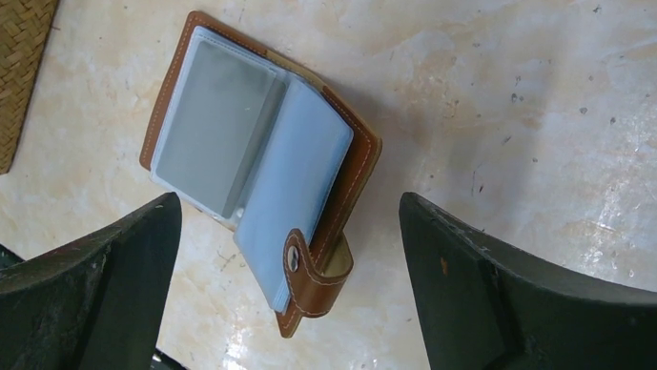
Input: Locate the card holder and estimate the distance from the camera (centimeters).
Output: (211, 112), 22.3 cm
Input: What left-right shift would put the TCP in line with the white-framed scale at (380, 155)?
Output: No white-framed scale in this image
